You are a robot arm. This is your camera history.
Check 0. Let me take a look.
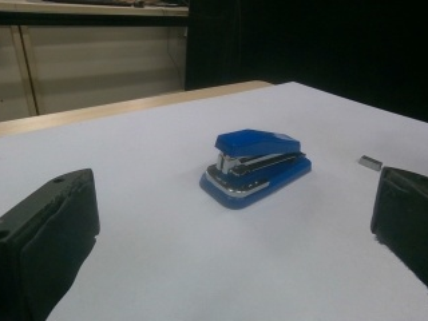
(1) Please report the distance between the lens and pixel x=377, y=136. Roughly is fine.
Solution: 46 cm.
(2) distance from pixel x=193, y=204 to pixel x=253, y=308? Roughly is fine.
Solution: Estimated: 11 cm.
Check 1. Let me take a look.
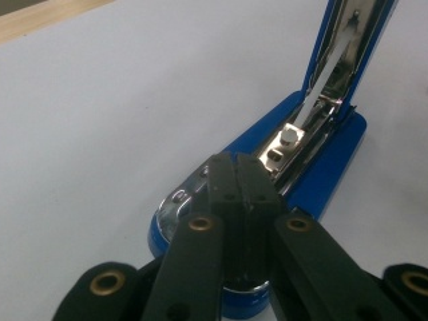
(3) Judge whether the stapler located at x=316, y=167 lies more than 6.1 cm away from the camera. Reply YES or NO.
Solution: YES
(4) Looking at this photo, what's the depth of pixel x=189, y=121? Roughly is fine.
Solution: Approximately 18 cm.
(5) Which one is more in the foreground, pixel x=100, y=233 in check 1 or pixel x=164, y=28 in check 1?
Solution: Pixel x=100, y=233 in check 1 sits closer.
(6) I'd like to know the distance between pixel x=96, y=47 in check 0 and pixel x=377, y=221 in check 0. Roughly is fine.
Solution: roughly 163 cm
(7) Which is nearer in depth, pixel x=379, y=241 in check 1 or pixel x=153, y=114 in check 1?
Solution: Closer: pixel x=379, y=241 in check 1
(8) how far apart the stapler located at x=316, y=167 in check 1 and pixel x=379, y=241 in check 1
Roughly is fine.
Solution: About 4 cm, straight-line.
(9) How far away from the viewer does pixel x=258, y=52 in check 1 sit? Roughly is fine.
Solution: About 23 cm.
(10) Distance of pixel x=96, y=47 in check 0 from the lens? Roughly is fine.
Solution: About 146 cm.
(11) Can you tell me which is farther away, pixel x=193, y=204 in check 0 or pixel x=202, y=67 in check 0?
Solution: pixel x=202, y=67 in check 0
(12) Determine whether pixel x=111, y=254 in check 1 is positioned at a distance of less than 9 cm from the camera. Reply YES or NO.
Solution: NO
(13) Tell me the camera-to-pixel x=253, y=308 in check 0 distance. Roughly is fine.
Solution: Pixel x=253, y=308 in check 0 sits about 19 cm away.
